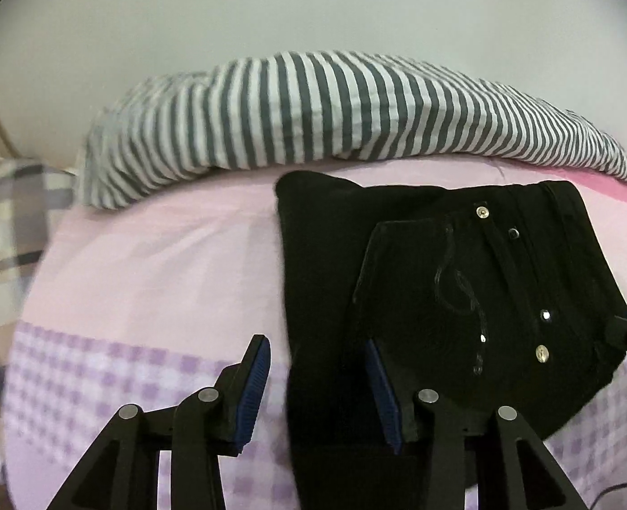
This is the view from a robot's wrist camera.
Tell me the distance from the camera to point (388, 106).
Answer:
The distance from the camera to point (388, 106) is 0.239 meters.
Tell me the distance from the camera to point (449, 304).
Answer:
The distance from the camera to point (449, 304) is 0.139 meters.
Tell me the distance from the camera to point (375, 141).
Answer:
The distance from the camera to point (375, 141) is 0.264 meters.
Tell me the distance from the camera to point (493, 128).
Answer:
The distance from the camera to point (493, 128) is 0.252 meters.
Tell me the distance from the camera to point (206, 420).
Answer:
The distance from the camera to point (206, 420) is 0.065 meters.
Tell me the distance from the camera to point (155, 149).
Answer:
The distance from the camera to point (155, 149) is 0.250 meters.
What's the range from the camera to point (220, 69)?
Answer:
The distance between the camera and point (220, 69) comes out to 0.249 meters.
